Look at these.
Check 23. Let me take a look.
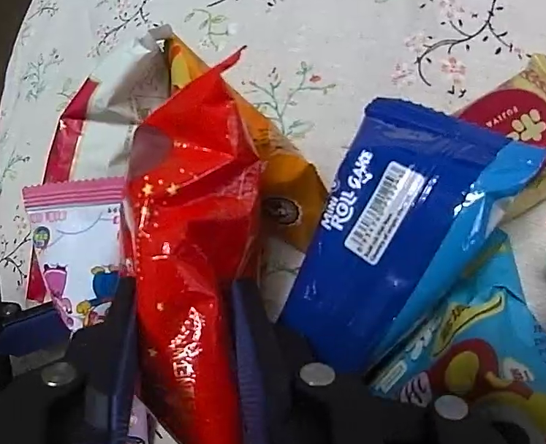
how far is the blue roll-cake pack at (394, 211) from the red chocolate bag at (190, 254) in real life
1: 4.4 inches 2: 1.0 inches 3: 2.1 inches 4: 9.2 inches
3
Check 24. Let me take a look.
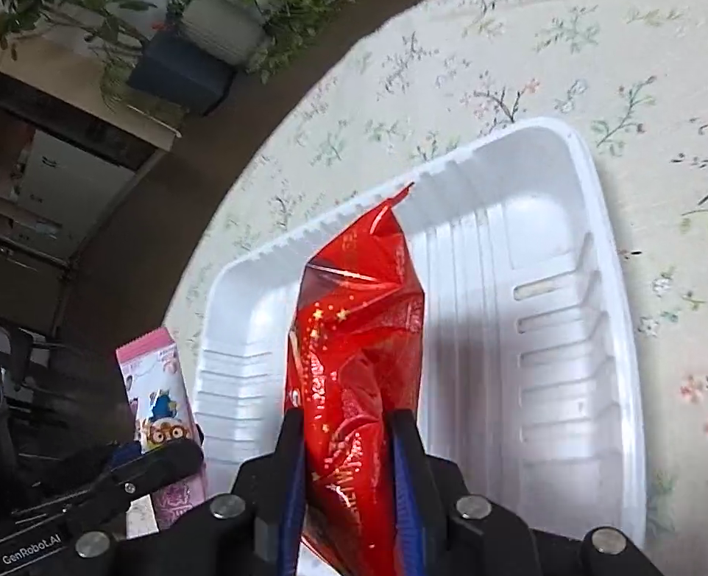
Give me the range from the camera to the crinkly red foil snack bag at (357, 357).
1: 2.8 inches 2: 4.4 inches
2
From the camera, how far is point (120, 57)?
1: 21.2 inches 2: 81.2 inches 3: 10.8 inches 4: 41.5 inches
2
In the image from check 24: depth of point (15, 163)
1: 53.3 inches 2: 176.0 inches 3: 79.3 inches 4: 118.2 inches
4
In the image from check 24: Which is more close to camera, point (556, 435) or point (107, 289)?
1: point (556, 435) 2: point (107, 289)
1
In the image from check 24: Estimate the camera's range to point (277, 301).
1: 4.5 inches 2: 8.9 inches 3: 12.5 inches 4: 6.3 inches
3
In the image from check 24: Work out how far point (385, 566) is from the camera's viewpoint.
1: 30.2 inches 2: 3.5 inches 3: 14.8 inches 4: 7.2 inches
2
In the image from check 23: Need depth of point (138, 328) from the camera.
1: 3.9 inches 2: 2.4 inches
1
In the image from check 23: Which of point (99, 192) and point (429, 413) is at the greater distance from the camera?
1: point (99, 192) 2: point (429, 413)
1
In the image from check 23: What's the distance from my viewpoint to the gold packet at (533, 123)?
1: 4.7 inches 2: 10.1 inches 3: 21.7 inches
1
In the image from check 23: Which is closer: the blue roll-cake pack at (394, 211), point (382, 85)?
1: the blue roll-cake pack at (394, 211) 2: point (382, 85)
1
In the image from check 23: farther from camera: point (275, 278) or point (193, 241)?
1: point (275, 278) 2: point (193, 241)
1
